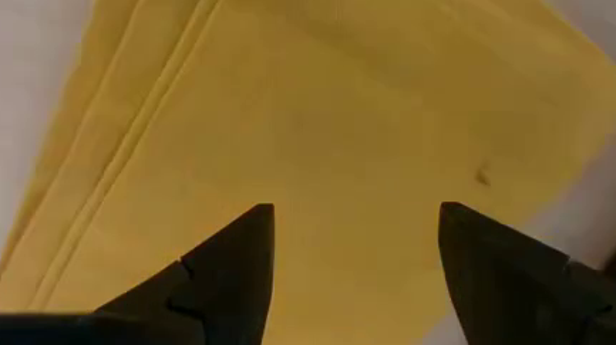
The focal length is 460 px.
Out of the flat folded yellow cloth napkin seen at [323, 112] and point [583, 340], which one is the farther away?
the flat folded yellow cloth napkin seen at [323, 112]
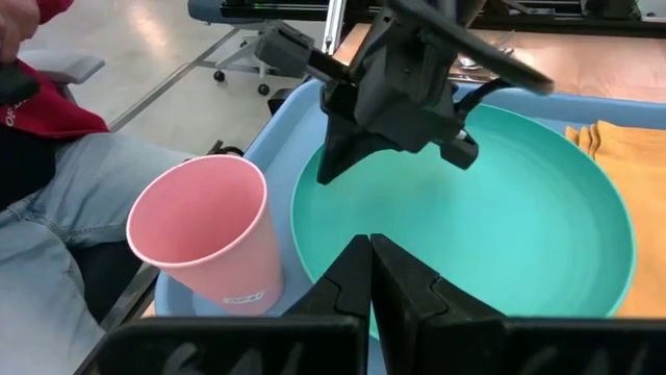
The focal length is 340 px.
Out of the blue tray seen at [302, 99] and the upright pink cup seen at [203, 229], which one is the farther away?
the blue tray
